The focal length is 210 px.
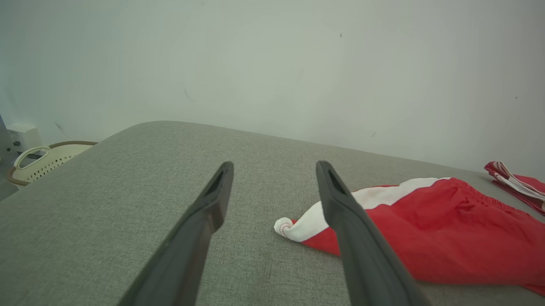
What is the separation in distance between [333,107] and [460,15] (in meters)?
0.376

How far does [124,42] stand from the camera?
1.729ft

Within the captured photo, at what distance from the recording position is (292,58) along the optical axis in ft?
1.754

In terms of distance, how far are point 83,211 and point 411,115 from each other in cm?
73.9

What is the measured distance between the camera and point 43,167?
1.884 feet

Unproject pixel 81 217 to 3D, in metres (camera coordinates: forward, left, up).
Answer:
(0.208, 0.199, -0.058)

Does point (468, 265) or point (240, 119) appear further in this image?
point (240, 119)

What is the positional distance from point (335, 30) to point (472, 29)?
1.151 ft

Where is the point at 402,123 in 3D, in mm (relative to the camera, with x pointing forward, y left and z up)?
(599, -388, 113)

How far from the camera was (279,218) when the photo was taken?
23.8 centimetres

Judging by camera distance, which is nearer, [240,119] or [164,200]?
[164,200]

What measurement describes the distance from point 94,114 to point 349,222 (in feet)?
2.636

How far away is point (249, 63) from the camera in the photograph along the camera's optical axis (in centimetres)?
54.4

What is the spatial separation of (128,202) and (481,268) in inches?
14.72

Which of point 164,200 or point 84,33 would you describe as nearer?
point 164,200

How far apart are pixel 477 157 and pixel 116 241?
0.931m

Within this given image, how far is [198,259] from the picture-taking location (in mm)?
69

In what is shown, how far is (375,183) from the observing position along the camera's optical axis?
334 mm

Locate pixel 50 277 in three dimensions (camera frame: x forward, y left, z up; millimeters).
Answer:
(157, 182, -96)

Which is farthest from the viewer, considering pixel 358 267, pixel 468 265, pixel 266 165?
pixel 266 165

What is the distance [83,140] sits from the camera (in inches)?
25.59

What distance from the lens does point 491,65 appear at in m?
0.513

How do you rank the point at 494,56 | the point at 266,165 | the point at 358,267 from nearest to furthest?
the point at 358,267, the point at 266,165, the point at 494,56
